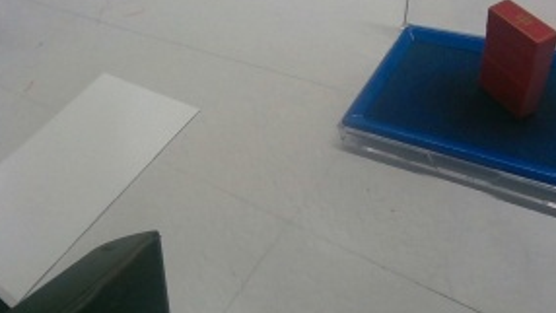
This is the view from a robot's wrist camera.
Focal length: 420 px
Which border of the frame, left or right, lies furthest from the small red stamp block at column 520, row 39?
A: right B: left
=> B
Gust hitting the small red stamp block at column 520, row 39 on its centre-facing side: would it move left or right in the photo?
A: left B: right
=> B
